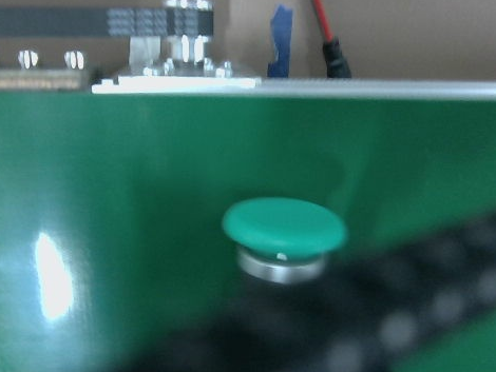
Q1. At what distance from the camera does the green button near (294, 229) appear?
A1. Approximately 15.9 centimeters

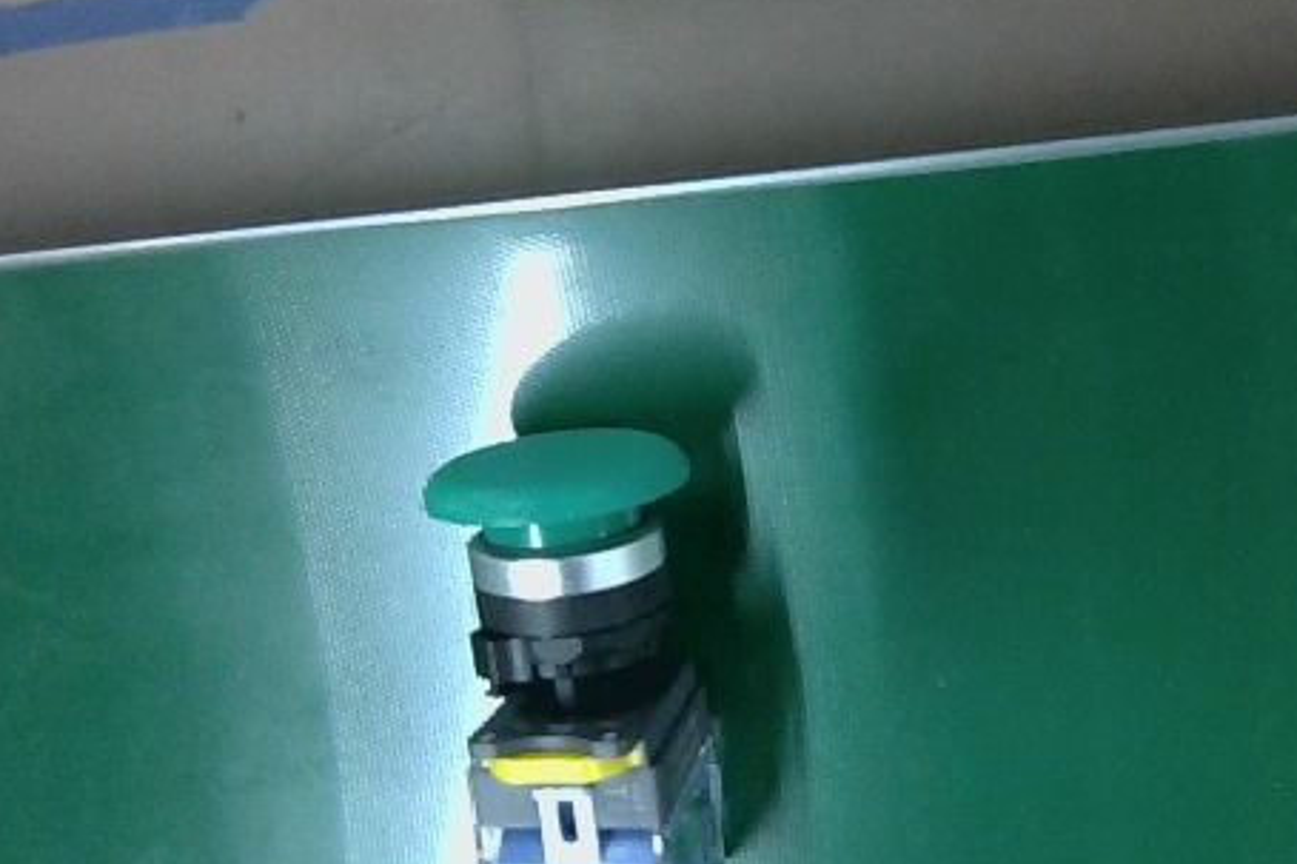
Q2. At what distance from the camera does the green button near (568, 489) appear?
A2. Approximately 18.0 centimeters

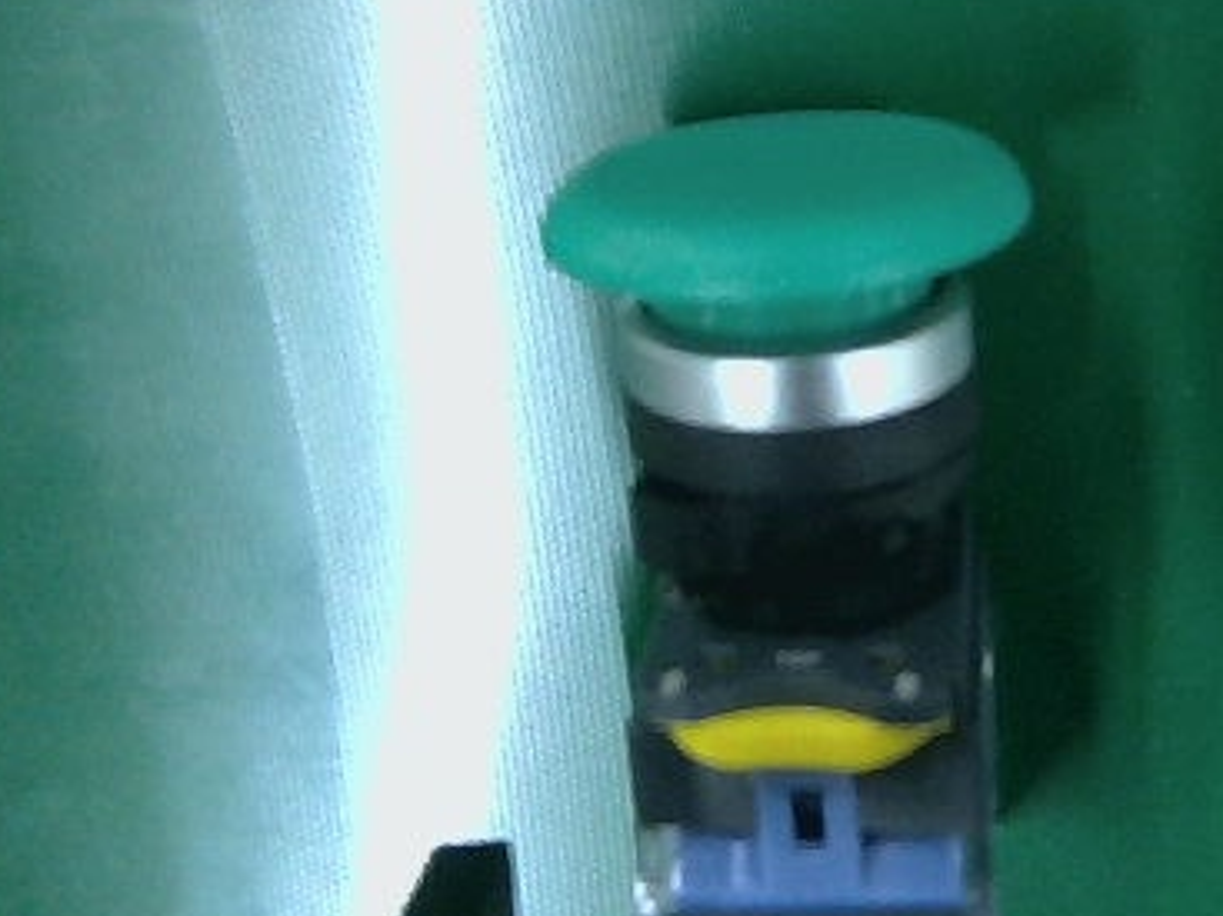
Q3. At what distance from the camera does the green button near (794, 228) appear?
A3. Approximately 11.7 centimeters

